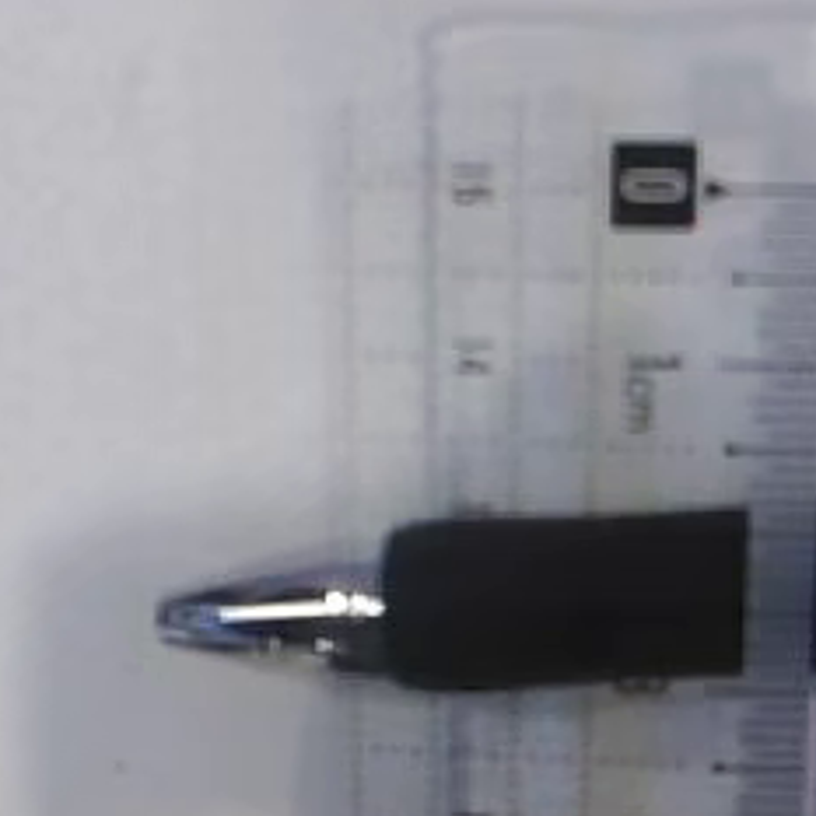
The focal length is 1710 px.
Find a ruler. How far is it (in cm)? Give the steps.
Location: (590, 264)
Endpoints: (337, 738), (810, 750)
Span in pixels = √((810 - 337)² + (750 - 738)²) = 473 px
Actual span ≈ 3.2 cm
Depth = focal length · actual span / span in pixels = 1710 · 3.2 / 473 = 11.6 cm
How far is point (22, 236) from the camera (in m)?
0.117
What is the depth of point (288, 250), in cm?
11.5
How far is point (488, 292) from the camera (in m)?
0.111
